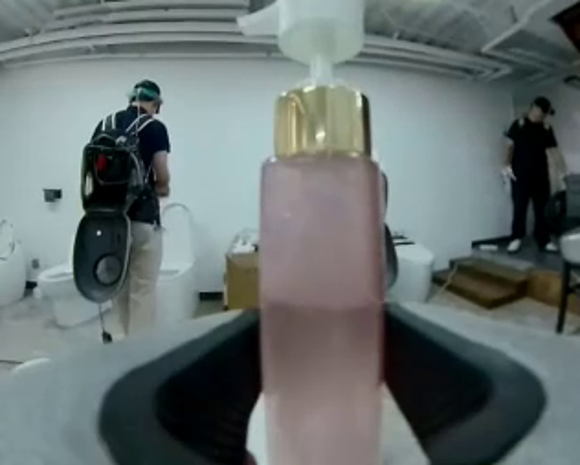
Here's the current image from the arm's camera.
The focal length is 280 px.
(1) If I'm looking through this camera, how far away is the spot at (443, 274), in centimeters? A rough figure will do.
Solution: 277 cm
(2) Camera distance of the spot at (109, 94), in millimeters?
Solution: 2237 mm
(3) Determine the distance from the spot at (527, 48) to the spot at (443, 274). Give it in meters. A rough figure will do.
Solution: 2.70 m
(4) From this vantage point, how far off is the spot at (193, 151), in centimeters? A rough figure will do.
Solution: 243 cm
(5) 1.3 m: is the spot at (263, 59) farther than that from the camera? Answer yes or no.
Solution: yes
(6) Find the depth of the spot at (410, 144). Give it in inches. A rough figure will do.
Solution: 107 in
